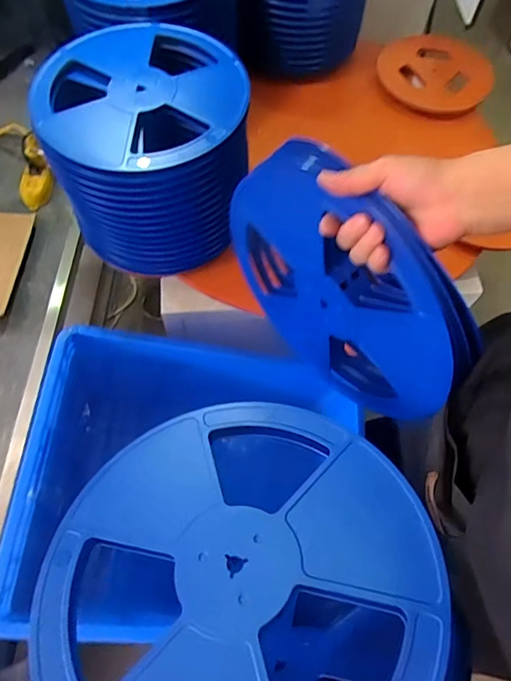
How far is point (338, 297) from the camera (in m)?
0.516
